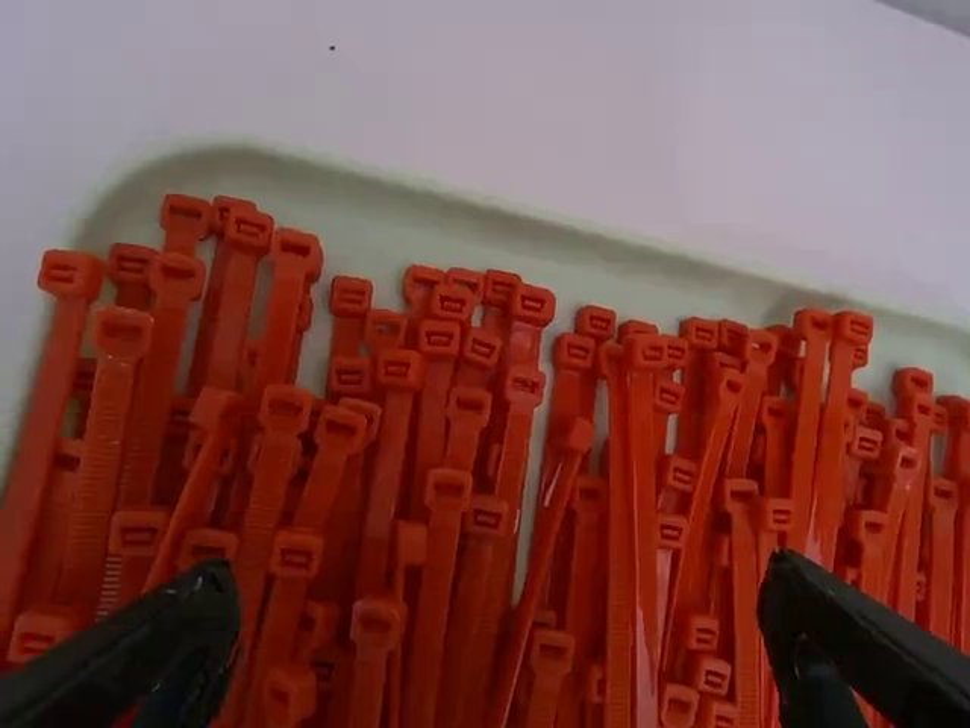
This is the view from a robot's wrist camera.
The planar move that aligns the end effector with the pale shallow tray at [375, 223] is 3.0 centimeters left and 4.2 centimeters up.
Projected onto the approach axis, the distance from the fingertips to the pale shallow tray comes to 7.2 centimeters.
